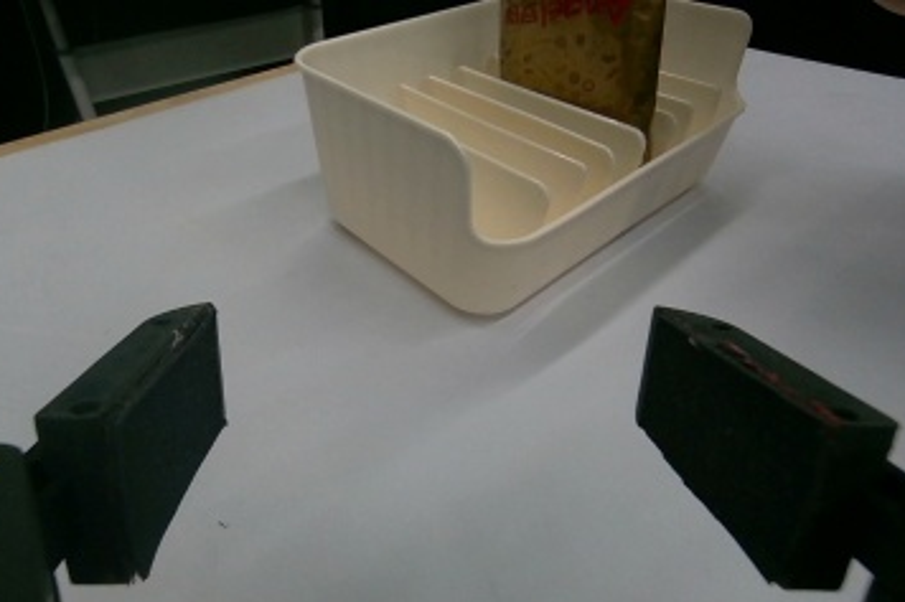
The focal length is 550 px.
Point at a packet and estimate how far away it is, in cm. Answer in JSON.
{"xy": [583, 49], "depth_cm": 30.6}
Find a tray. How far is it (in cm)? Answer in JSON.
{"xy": [413, 191], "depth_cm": 23.8}
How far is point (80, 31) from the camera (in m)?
1.443
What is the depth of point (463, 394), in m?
0.229
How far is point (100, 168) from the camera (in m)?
0.381
